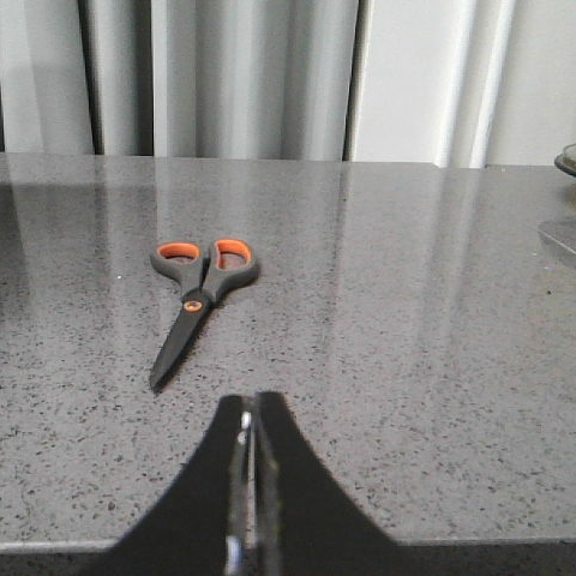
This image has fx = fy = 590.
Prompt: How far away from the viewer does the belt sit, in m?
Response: no belt in view

Prompt: is the scissors near (x=195, y=294) on the gripper's right side
(yes/no)
Response: no

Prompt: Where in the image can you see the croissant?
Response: no croissant visible

